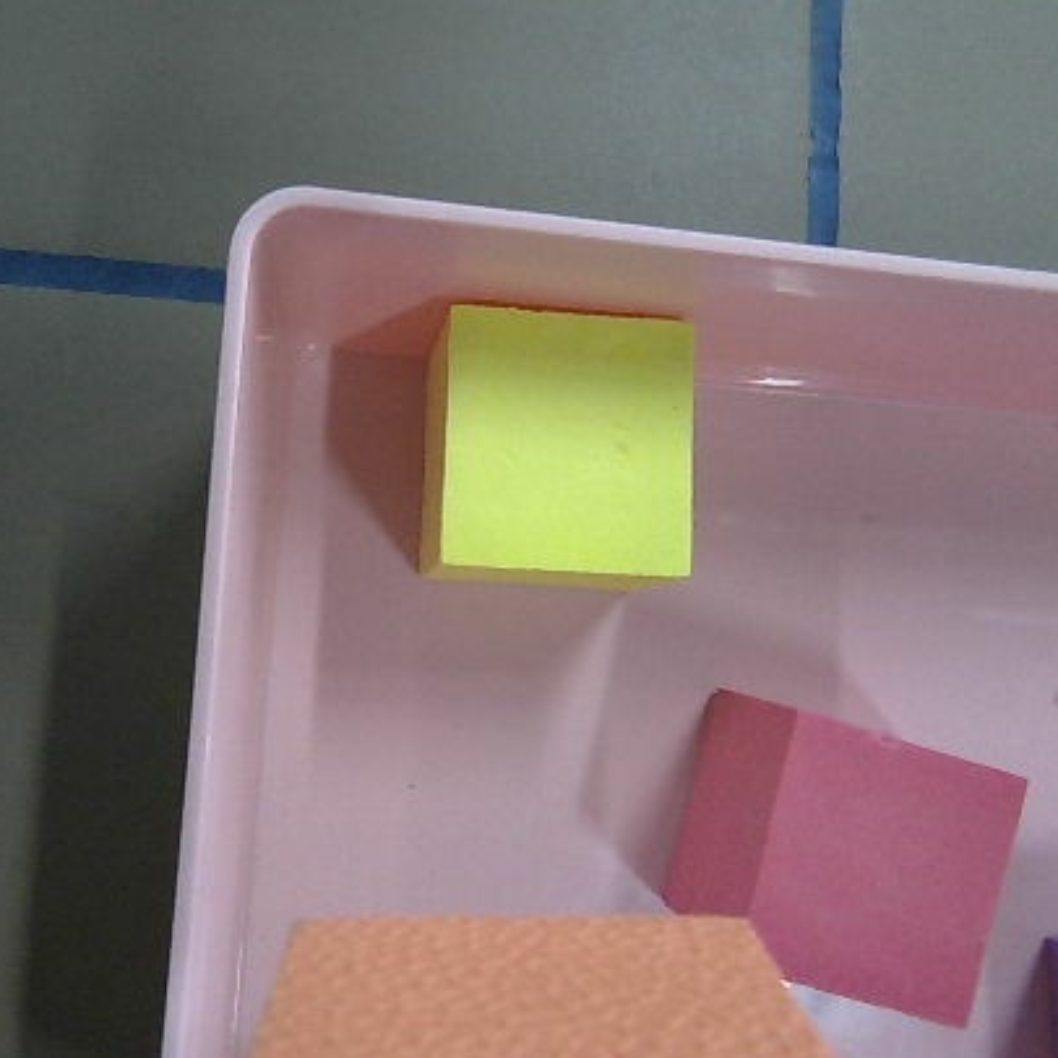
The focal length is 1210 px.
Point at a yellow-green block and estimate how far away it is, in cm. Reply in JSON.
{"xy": [556, 407], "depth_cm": 29.5}
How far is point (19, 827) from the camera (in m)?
0.332
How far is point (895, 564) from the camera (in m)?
0.363
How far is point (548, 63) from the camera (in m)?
0.365
